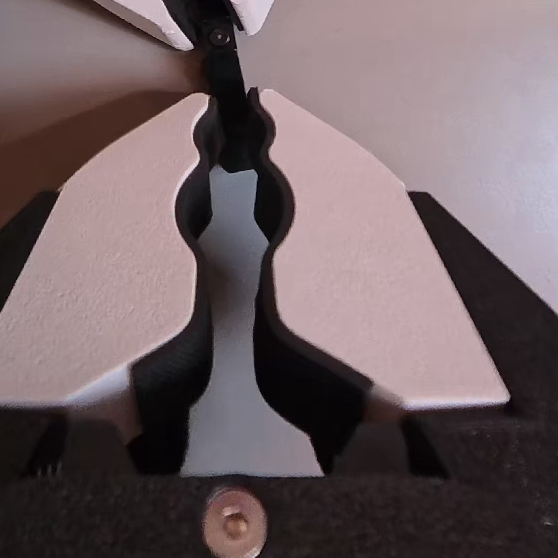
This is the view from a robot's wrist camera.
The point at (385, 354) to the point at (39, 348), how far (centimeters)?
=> Approximately 4.3 centimeters.
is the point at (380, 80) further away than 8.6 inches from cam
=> no
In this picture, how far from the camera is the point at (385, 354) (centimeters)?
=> Close to 7.4 centimeters.
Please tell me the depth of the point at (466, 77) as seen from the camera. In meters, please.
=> It's 0.147 meters away.
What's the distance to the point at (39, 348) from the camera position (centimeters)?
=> 7.2 centimeters from the camera.
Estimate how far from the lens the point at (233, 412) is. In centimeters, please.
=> I'd estimate 17.9 centimeters.
